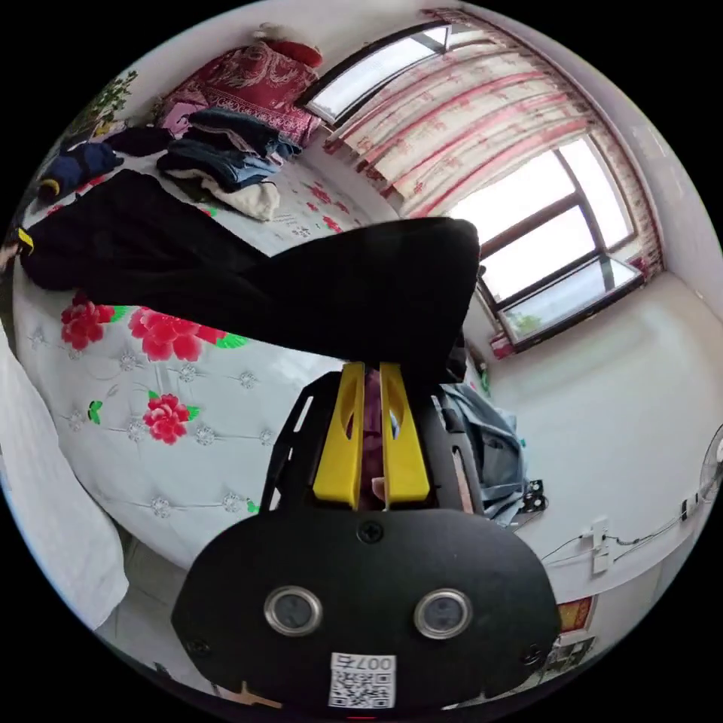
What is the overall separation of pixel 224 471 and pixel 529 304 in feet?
7.950

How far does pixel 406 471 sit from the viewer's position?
6.4 cm

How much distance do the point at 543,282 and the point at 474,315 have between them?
82.9 cm

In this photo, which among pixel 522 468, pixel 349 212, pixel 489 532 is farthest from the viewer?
pixel 349 212

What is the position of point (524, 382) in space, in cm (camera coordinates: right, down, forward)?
(148.7, 13.6, 159.1)

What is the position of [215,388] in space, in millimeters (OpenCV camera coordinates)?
(-271, 37, 334)

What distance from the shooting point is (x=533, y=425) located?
1.351 meters

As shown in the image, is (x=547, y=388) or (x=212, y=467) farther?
(x=547, y=388)

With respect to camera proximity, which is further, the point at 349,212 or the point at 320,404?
the point at 349,212

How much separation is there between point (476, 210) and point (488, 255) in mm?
443

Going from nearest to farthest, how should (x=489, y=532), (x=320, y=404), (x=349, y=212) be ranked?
(x=489, y=532)
(x=320, y=404)
(x=349, y=212)

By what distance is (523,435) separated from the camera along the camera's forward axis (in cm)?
137.9

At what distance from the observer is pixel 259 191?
593mm

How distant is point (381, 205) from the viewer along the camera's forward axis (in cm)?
138.4

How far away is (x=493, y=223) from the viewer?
1.435 meters

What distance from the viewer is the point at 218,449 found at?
0.295 m

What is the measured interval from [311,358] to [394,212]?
1.539m

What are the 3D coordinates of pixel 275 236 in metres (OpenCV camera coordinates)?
(-0.314, -0.474, 0.642)

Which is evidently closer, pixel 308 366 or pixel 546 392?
pixel 308 366

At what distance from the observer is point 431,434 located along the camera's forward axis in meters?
0.076

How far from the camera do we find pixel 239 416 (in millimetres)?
348

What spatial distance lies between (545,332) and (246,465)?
2.056 meters

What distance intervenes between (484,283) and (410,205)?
3.494 ft
